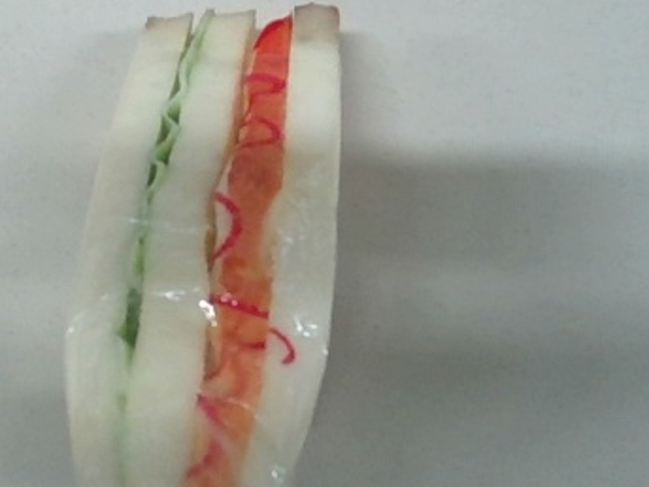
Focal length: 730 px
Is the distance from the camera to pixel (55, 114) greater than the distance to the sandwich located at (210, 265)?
yes
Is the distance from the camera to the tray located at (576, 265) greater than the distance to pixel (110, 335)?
yes
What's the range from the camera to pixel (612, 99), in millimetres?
~211 mm
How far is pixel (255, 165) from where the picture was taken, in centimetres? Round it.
~15 cm
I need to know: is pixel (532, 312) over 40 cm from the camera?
no
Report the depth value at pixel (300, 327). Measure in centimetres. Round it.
~13 cm
